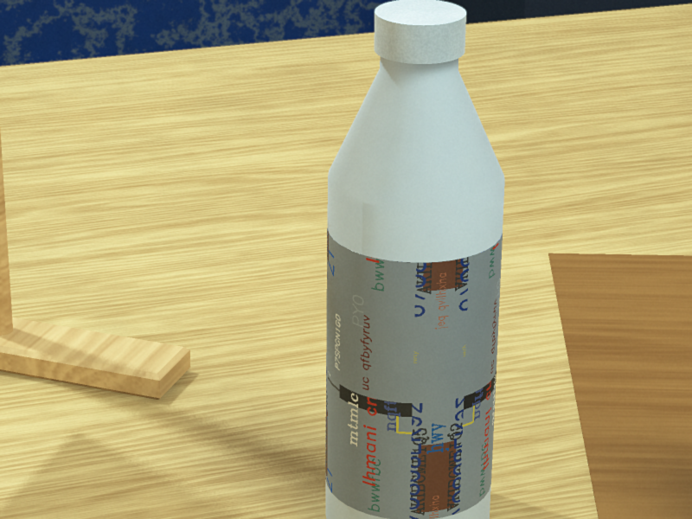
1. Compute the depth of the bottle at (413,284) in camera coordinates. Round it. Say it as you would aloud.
sixty-five centimetres
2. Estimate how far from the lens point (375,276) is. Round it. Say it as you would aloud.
sixty-six centimetres
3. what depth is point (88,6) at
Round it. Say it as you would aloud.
three hundred eighty-two centimetres
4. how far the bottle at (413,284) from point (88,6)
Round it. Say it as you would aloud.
three hundred twenty-five centimetres
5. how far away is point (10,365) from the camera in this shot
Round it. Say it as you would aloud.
eighty-two centimetres
